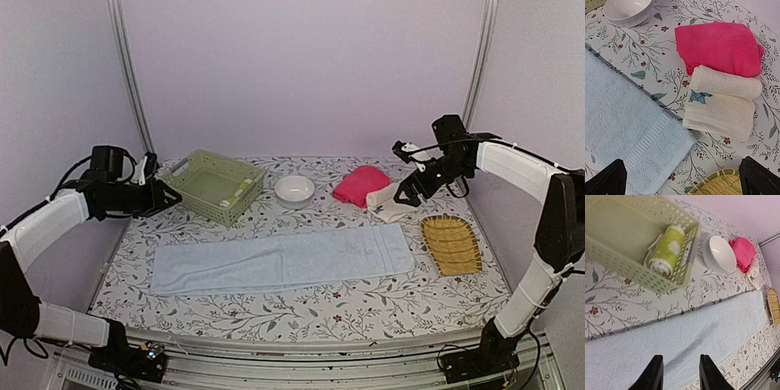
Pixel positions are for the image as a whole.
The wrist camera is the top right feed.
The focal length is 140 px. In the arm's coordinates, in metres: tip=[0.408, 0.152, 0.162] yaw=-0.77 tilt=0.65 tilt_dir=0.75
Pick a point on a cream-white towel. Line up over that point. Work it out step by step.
Cream-white towel: at (721, 110)
Going straight down, the gripper lands at: (679, 143)
Error right in the image ≈ 0.076 m
Error up in the image ≈ 0.057 m
Image right, in the arm's axes = (cos(yaw), sin(yaw)) = (cos(-0.77), sin(-0.77)) = (0.718, -0.696)
Image up, in the arm's axes = (-sin(yaw), cos(yaw)) = (0.696, 0.718)
Move = error right × image right + error up × image up = 0.076 × (0.718, -0.696) + 0.057 × (0.696, 0.718) = (0.094, -0.012) m
New position = tip + move = (0.408, 0.152) + (0.094, -0.012) = (0.502, 0.140) m
Length of the move = √(0.094² + (-0.012)²) = 0.095 m
Lined up to begin with (within 0.02 m)? 0.095 ≥ 0.02, so no
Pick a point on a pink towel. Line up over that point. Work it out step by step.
Pink towel: at (721, 46)
Going straight down, the gripper lands at: (679, 143)
Error right in the image ≈ 0.078 m
Error up in the image ≈ 0.167 m
Image right, in the arm's axes = (cos(yaw), sin(yaw)) = (cos(-0.77), sin(-0.77)) = (0.718, -0.696)
Image up, in the arm's axes = (-sin(yaw), cos(yaw)) = (0.696, 0.718)
Move = error right × image right + error up × image up = 0.078 × (0.718, -0.696) + 0.167 × (0.696, 0.718) = (0.172, 0.066) m
New position = tip + move = (0.408, 0.152) + (0.172, 0.066) = (0.580, 0.218) m
Length of the move = √(0.172² + 0.066²) = 0.184 m
Lined up to begin with (within 0.02 m)? 0.184 ≥ 0.02, so no
